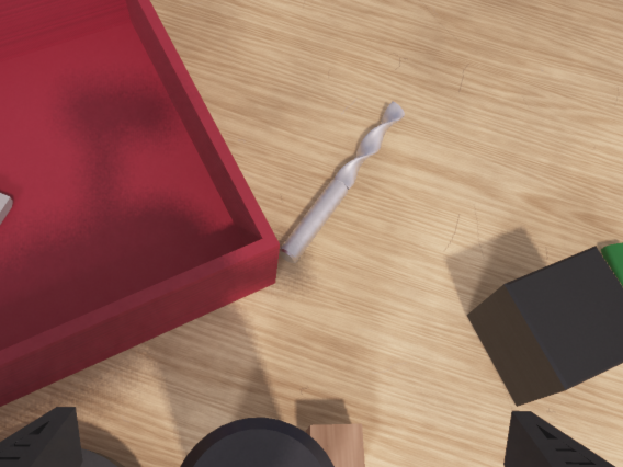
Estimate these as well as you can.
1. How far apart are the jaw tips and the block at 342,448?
about 16.2 centimeters
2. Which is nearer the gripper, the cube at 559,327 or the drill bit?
the cube
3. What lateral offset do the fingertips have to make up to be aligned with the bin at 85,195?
left 12.7 centimeters
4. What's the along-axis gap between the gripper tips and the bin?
about 23.2 centimeters
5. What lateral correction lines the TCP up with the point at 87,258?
left 12.1 centimeters
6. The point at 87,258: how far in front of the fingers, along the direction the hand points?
about 20.6 centimeters
